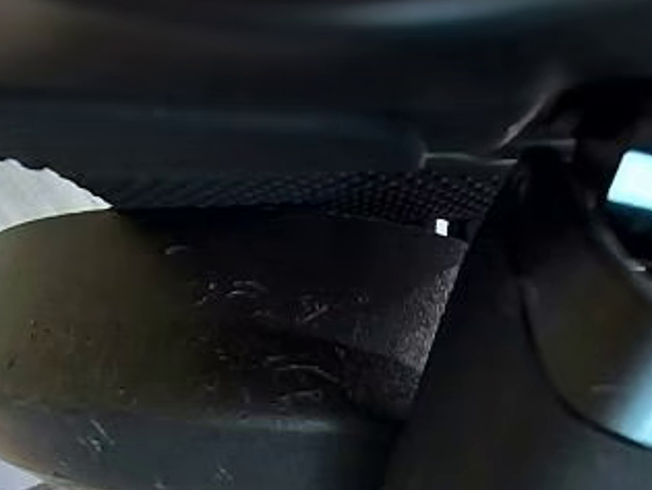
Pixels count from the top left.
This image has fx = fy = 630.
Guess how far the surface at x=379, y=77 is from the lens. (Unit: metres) Around 0.065 metres.
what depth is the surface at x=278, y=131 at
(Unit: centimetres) Around 7.1 centimetres.
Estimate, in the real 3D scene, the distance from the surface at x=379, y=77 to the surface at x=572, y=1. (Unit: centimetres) Around 1.8 centimetres.
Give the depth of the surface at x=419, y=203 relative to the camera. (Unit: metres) Around 0.090 metres.
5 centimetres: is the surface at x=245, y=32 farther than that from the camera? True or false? True.
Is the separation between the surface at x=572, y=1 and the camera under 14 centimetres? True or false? True.
